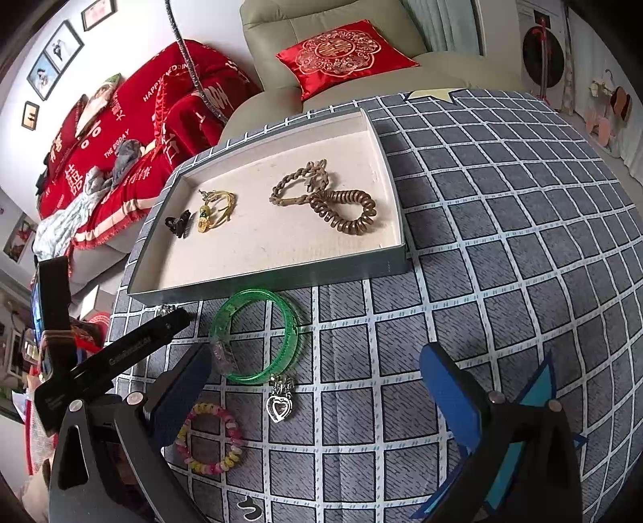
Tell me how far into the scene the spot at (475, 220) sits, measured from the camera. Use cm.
17 cm.
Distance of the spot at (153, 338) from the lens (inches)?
6 in.
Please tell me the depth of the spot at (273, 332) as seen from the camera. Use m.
0.18 m.
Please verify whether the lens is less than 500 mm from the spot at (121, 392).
Yes.
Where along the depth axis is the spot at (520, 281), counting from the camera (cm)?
13 cm.
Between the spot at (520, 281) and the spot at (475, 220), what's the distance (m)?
0.06 m.
